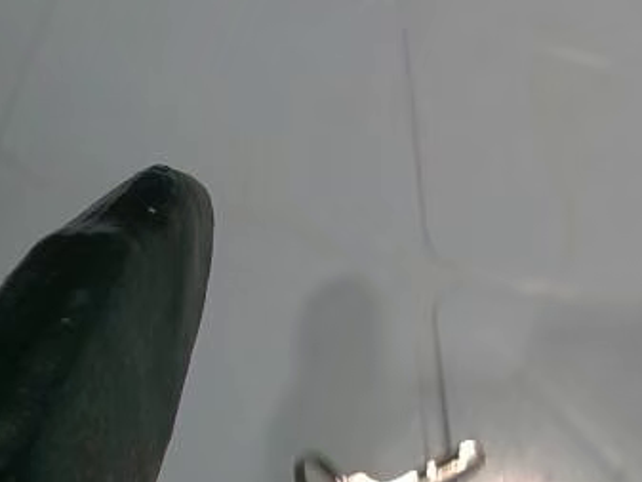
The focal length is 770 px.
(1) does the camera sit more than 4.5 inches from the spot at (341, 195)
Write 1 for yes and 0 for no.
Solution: 1
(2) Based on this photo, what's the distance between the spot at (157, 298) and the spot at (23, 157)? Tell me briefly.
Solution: About 4.4 inches, straight-line.
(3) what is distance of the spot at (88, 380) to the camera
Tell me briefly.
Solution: I'd say 2.7 inches.
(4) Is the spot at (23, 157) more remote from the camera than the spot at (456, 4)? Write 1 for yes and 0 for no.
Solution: 0
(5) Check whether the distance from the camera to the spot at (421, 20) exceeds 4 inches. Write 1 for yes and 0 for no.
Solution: 1
